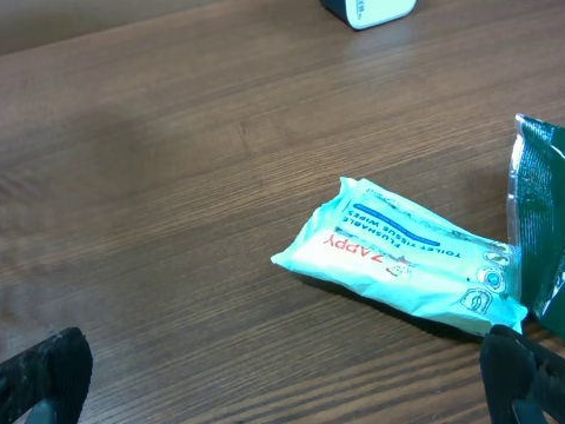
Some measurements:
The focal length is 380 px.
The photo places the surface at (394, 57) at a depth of 37.1 centimeters.
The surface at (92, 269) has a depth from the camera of 24.9 centimeters.
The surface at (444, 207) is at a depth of 24.6 centimeters.
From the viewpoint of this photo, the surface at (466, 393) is 17.5 centimeters away.
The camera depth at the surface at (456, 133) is 29.0 centimeters.
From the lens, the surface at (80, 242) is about 26.6 centimeters away.
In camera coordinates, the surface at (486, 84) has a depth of 32.7 centimeters.
